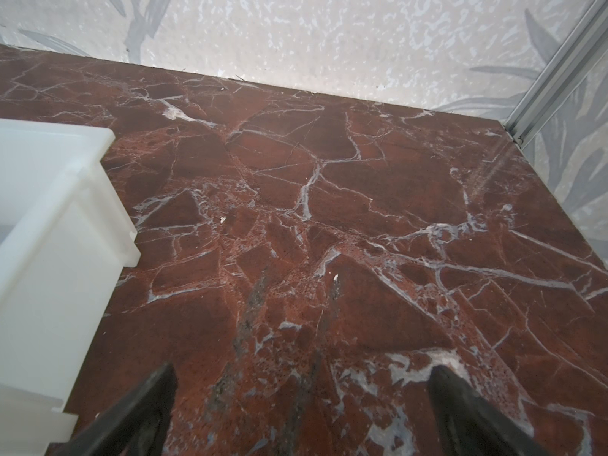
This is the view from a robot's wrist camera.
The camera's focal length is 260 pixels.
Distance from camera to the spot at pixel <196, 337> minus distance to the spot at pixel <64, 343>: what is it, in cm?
It's 3.3 cm farther away.

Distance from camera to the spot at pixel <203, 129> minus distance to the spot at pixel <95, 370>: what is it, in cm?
It's 14.7 cm farther away.

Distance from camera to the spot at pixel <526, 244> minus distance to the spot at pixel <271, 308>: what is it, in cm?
It's 6.7 cm farther away.

